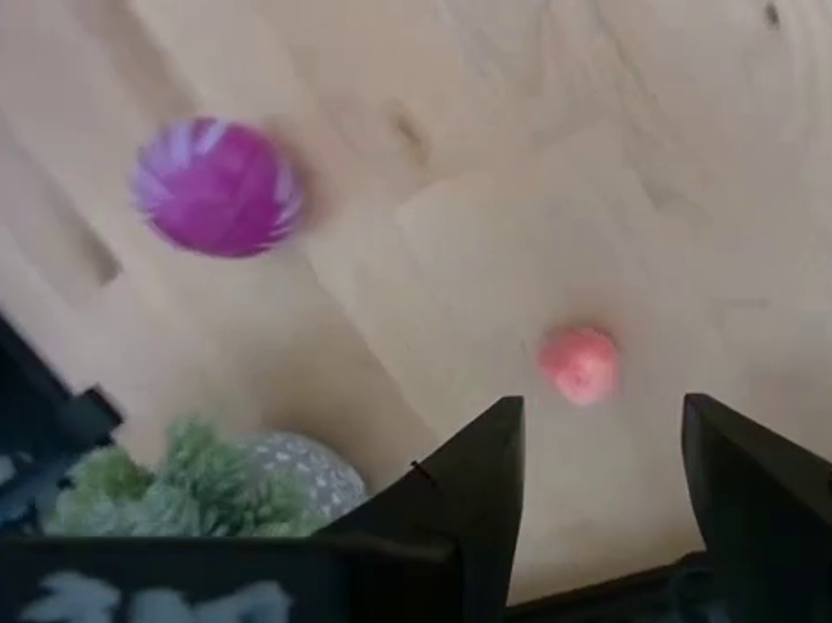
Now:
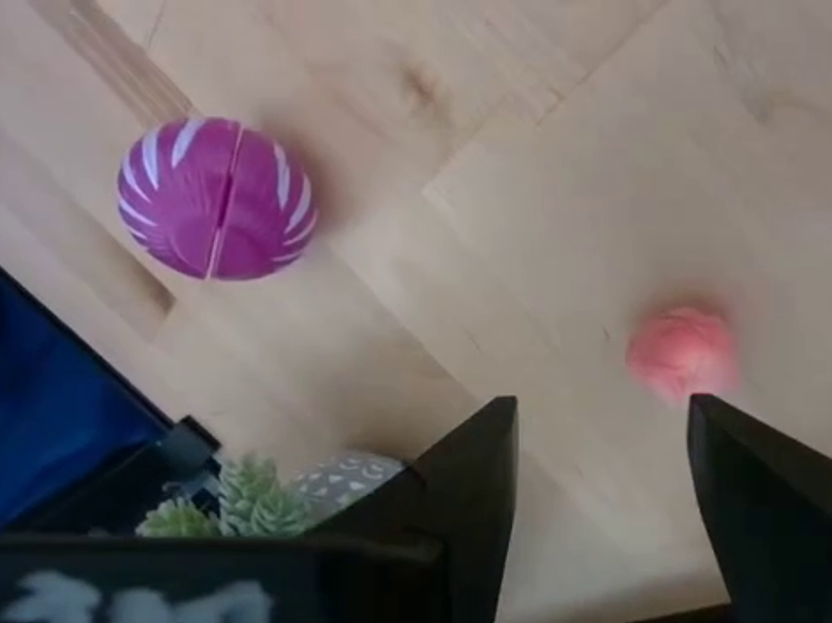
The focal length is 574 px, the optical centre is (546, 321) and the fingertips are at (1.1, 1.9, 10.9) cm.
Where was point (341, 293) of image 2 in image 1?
[295, 283]
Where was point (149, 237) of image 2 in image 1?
[161, 206]
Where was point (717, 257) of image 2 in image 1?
[614, 294]
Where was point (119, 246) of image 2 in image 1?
[78, 217]
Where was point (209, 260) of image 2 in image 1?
[212, 235]
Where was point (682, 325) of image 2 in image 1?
[584, 340]
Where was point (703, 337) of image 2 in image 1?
[599, 351]
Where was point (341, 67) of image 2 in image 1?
[346, 104]
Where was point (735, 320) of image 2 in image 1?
[622, 341]
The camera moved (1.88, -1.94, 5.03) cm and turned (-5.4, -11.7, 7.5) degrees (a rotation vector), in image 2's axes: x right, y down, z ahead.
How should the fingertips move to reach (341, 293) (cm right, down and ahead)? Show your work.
Match in image 1: (295, 283)
Lens distortion: small
With the camera's turn undone = (295, 283) rotated by (5.4, 11.7, -7.5) degrees = (417, 256)
Parallax in x = 417 - 341 = 76 px
Pixels from centre = 417 - 546 = -129 px
Depth = (focal length * move right - pixels from centre * move ahead) / parallax = (574 * 1.88 - (-129) * 5.03) / 76 = (1079.12 - (-648.87)) / 76 = 1727.99 / 76 = 22.7 cm
Right of the camera = (x - centre x) * depth / focal length = (341 - 546) * 22.7 / 574 = -8.1 cm
Down from the camera = (y - centre y) * depth / focal length = (293 - 321) * 22.7 / 574 = -1.1 cm
From the fingertips = (right, down, depth) - fingertips = (-8.1, -1.1, 22.7) - (1.1, 1.9, 10.9) = (-9.2, -3.0, 11.8) cm
Would the fingertips close on that exact spot? no
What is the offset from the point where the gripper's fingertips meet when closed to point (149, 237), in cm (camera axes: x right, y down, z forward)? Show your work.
Match in image 1: (161, 206)
Lens distortion: small
With the camera's turn undone = (161, 206) rotated by (5.4, 11.7, -7.5) degrees = (293, 204)
Parallax in x = 293 - 149 = 144 px
Pixels from centre = 293 - 546 = -253 px
Depth = (focal length * move right - pixels from centre * move ahead) / parallax = (574 * 1.88 - (-253) * 5.03) / 144 = (1079.12 - (-1272.59)) / 144 = 2351.71 / 144 = 16.3 cm
Right of the camera = (x - centre x) * depth / focal length = (149 - 546) * 16.3 / 574 = -11.3 cm
Down from the camera = (y - centre y) * depth / focal length = (237 - 321) * 16.3 / 574 = -2.4 cm
From the fingertips = (right, down, depth) - fingertips = (-11.3, -2.4, 16.3) - (1.1, 1.9, 10.9) = (-12.4, -4.3, 5.4) cm
Would the fingertips close on that exact spot? no
